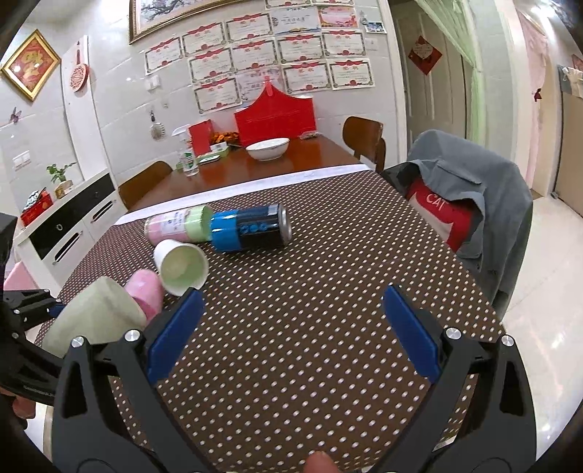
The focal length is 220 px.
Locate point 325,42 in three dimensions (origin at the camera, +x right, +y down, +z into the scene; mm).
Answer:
(193, -1095, 1007)

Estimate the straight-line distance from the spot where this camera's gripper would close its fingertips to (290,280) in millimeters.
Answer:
161

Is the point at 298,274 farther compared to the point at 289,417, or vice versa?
the point at 298,274

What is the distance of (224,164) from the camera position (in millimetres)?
901

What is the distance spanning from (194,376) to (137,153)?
158.8cm

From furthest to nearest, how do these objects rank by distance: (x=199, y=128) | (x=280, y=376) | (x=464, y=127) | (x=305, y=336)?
(x=464, y=127)
(x=199, y=128)
(x=305, y=336)
(x=280, y=376)

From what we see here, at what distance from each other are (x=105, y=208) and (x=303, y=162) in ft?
4.75

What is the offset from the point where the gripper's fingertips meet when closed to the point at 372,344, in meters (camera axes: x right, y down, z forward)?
(0.077, 0.081, 0.059)

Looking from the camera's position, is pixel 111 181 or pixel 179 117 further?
pixel 111 181

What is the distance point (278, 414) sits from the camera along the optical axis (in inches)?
5.59

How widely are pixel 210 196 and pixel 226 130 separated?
849 mm

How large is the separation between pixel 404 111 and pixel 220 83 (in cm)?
120.2

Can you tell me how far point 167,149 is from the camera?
1264mm

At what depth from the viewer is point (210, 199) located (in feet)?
1.89

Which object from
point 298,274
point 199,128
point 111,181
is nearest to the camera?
point 298,274

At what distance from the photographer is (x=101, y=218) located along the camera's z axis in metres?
1.13

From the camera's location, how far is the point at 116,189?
4.330ft

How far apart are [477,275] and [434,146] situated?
42.5cm

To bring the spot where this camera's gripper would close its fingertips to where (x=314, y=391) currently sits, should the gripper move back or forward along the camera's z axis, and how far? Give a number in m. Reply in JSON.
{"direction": "forward", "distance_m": 0.029}

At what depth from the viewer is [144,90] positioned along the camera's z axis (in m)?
1.03

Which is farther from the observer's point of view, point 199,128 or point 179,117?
point 179,117

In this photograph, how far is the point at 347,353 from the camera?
0.19 m

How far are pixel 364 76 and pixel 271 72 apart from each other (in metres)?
0.58

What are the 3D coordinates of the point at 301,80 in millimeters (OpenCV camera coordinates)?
(51, -855, 1134)

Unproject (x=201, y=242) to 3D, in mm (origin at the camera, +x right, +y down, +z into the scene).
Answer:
(-171, 33, 397)

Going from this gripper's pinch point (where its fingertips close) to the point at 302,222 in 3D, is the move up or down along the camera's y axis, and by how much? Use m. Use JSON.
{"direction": "up", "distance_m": 0.040}

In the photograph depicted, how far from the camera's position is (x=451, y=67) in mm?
1235
